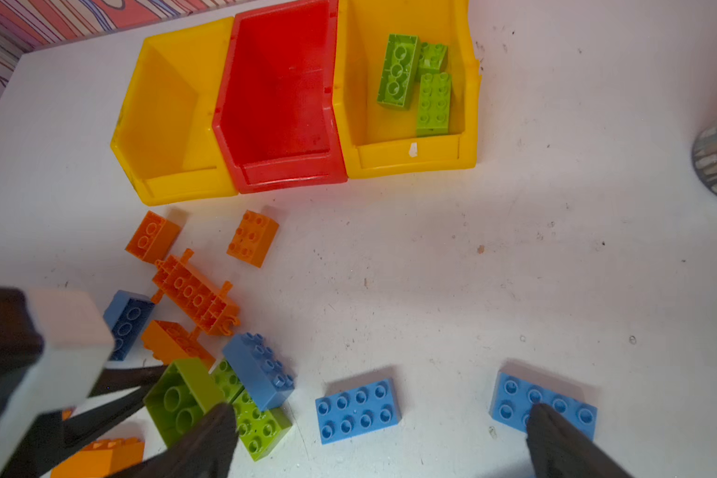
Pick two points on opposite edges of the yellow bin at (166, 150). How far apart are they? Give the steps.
True size ≈ 18.6 cm
Edge pixels: (171, 32), (175, 201)
Apparent size = sqrt((175 - 171)^2 + (201 - 32)^2) = 169 px
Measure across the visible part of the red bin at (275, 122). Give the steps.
True size ≈ 18.3 cm
Edge pixels: (273, 6), (281, 187)
Apparent size = sqrt((281 - 273)^2 + (187 - 6)^2) = 181 px
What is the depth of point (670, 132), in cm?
27.9
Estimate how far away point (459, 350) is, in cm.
26.3
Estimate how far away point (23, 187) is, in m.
0.464
